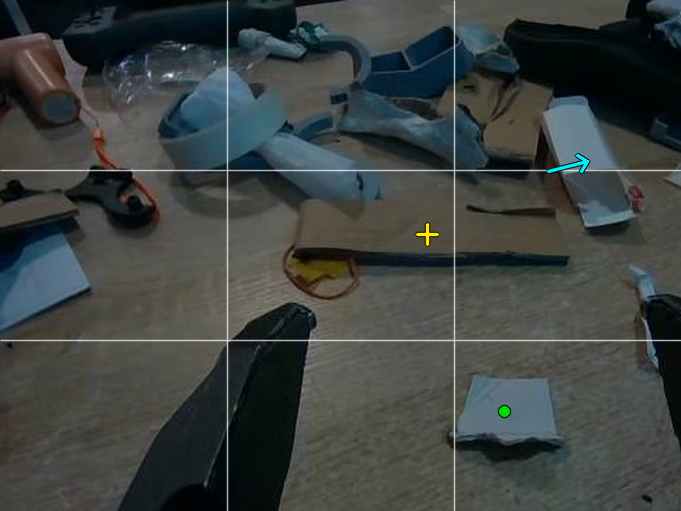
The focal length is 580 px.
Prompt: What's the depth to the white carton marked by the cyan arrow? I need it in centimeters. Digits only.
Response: 33.7

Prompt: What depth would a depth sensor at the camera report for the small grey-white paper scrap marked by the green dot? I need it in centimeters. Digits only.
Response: 23.2

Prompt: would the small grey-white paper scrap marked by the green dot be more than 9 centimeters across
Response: no

